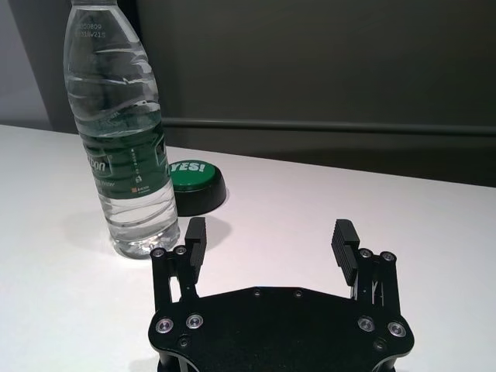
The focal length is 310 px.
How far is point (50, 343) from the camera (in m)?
0.207
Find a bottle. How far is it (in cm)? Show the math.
Pixel: (111, 85)
Endpoints: (81, 137), (160, 114)
Span in pixels = sqrt((160 - 81)**2 + (137 - 114)**2) = 82 px
Physical span ~ 5.7 cm
Distance from the camera = focal length * physical span / span in pixels = 310 * 5.7 / 82 = 21.5 cm
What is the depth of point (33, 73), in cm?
54.1
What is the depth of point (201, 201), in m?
0.339
